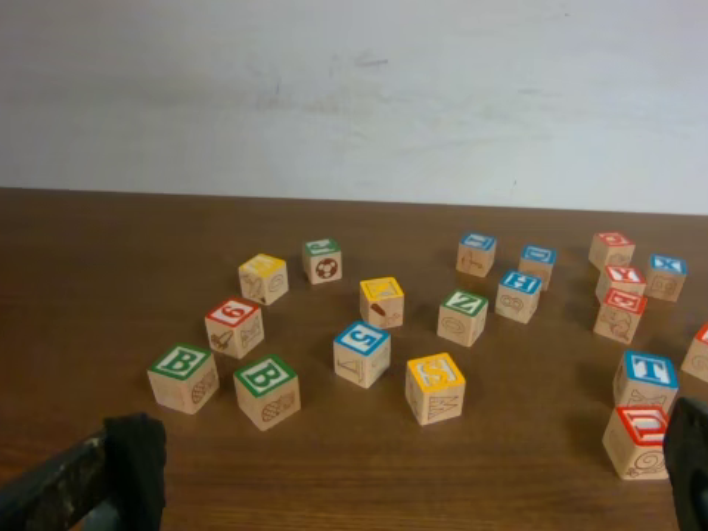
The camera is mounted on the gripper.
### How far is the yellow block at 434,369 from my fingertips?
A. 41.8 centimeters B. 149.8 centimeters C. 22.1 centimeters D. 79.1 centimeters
C. 22.1 centimeters

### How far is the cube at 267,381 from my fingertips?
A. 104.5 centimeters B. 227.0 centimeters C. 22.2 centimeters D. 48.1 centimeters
C. 22.2 centimeters

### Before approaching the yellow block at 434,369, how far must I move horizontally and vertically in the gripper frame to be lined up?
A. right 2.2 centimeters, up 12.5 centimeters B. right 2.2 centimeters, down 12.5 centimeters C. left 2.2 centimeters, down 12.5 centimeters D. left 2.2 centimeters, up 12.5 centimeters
B. right 2.2 centimeters, down 12.5 centimeters

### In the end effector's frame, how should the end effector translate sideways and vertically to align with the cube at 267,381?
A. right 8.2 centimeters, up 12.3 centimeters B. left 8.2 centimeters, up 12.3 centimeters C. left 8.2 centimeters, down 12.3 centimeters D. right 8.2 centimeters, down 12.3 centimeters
C. left 8.2 centimeters, down 12.3 centimeters

